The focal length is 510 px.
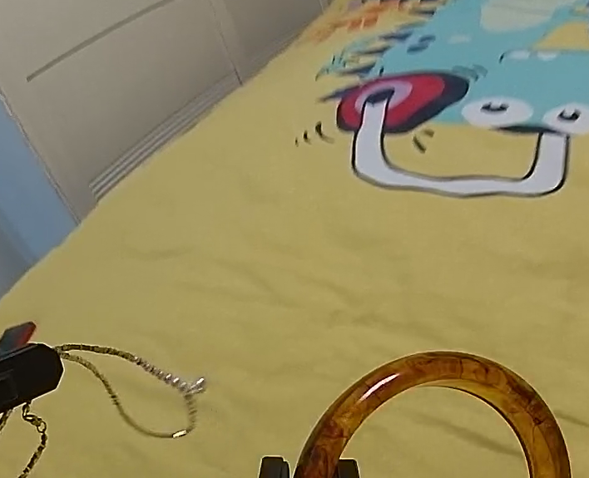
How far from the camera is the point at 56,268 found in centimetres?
70.7

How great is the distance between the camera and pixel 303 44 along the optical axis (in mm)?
1182

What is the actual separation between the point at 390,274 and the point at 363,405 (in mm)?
294

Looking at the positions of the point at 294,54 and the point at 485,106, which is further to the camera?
the point at 294,54

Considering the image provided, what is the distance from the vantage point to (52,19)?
3.297 feet

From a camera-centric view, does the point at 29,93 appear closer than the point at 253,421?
No

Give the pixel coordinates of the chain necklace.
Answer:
[130, 390]

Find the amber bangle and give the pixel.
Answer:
(462, 465)

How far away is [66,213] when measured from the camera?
3.561 feet

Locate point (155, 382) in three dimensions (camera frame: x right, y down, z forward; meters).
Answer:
(-0.117, 0.118, 0.408)

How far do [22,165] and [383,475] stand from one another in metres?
1.09

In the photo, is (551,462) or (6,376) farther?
(6,376)

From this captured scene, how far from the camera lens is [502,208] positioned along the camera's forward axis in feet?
1.37

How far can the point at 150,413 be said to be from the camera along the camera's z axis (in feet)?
1.25

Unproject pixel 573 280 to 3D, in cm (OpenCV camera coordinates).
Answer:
(19.9, 2.2, 32.8)

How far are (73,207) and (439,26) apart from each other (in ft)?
2.84

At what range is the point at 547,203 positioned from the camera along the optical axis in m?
0.40

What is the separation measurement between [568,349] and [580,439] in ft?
0.21

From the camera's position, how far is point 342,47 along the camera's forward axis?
98.8 centimetres
